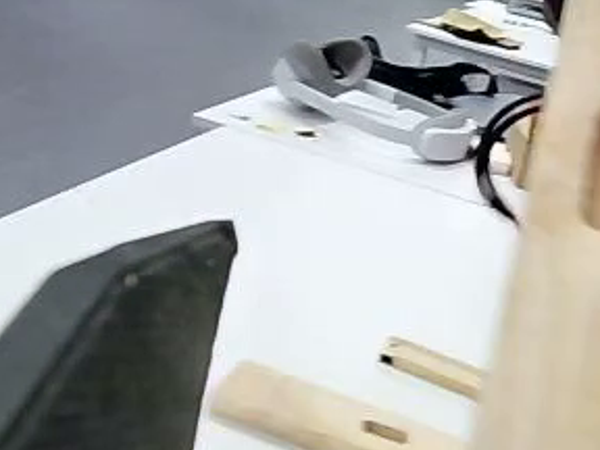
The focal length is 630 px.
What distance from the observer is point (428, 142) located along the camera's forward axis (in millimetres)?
828

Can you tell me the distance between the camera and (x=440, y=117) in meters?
0.850

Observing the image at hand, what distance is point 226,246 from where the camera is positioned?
0.100m

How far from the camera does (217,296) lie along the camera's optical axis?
0.318ft

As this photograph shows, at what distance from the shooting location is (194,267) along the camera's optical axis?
3.48 inches

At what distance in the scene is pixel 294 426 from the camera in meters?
0.369

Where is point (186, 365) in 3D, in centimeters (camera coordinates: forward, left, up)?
(8.5, 1.4, -1.8)

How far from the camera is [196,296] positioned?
0.088 meters

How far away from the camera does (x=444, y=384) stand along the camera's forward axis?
0.435 m

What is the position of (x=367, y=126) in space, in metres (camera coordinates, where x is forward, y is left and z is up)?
(0.889, -0.098, 0.142)

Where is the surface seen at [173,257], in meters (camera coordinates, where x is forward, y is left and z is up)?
(0.083, 0.016, -0.004)

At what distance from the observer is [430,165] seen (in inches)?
33.84
